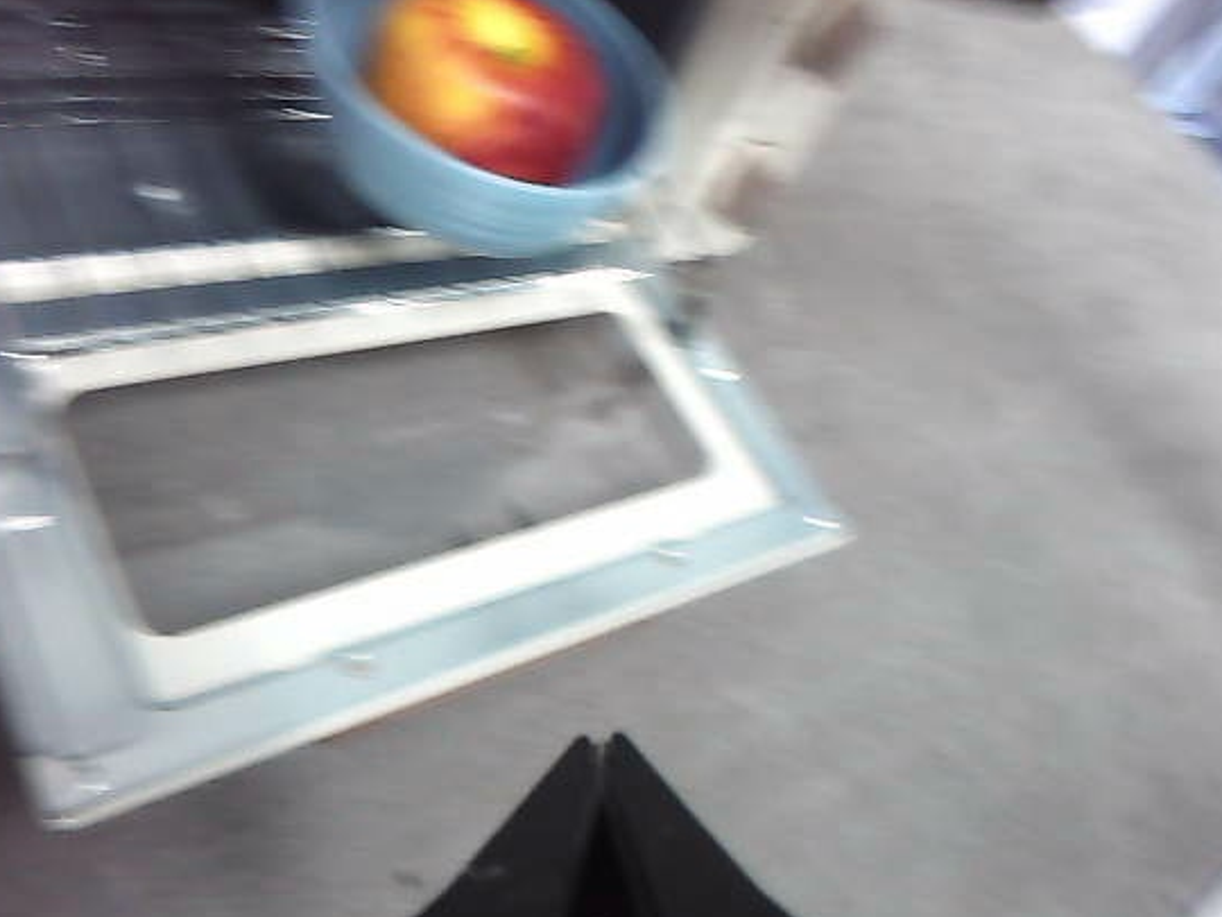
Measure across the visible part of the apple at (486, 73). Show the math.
Real span ≈ 8.6 cm
Edges: (376, 29), (600, 119)
Span in pixels = √((600 - 376)² + (119 - 29)²) = 241 px
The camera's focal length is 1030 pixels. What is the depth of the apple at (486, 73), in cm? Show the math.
Depth = focal length × real span / span in pixels = 1030 × 8.6 / 241 = 36.8 cm
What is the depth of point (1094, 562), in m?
0.543
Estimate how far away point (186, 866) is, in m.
0.300
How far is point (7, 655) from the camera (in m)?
0.272
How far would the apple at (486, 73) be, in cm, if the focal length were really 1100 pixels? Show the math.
Depth = focal length × real span / span in pixels = 1100 × 8.6 / 241 = 39.3 cm
